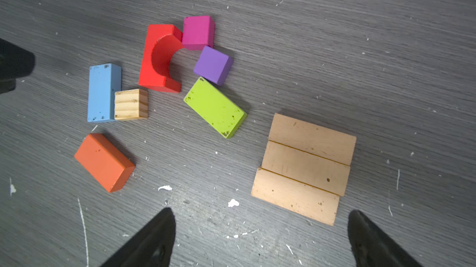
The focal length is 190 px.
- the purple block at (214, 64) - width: 3.3 cm
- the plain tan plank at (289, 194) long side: 7.4 cm
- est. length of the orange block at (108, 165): 6.3 cm
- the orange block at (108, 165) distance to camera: 20.3 cm
